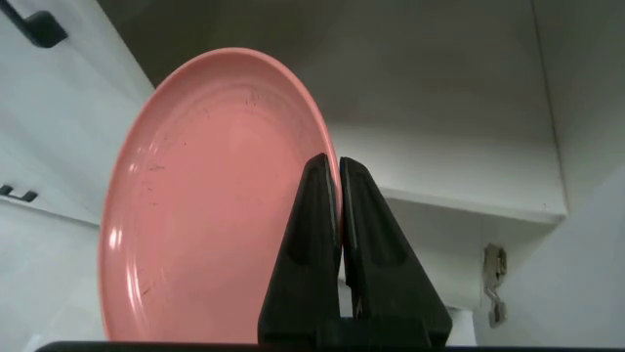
<question>What depth does the camera see the spot at pixel (547, 206) at (centimetres)?</question>
<answer>28.4 cm</answer>
<question>Please tell me the depth of the spot at pixel (15, 75) as seen from the camera. In centimetres, please.</question>
<answer>31.8 cm</answer>
<question>So how far is the spot at pixel (111, 35) from the spot at pixel (540, 128) (centimetres)?</question>
<answer>41.8 cm</answer>
<question>Quick one: how much further out is the spot at pixel (540, 128) than the spot at pixel (111, 35) (centimetres)?</question>
<answer>9.4 cm</answer>
<question>closer one? the spot at pixel (249, 261) / the spot at pixel (121, 251)</question>
<answer>The spot at pixel (249, 261)</answer>
<question>Given 100 cm, is the spot at pixel (17, 146) nearer the camera than that? Return a boolean.</question>
<answer>True</answer>
